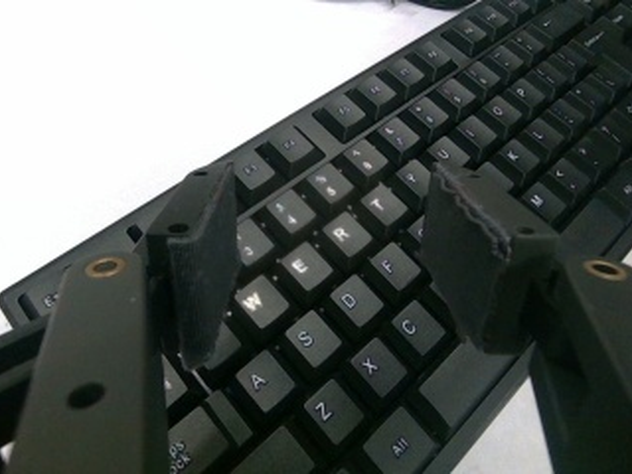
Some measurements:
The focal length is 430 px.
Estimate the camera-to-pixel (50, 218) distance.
15.7 cm
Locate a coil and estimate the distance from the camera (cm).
I don't see any coil in this image.
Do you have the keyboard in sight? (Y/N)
Y
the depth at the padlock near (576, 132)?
I can't see the padlock here.
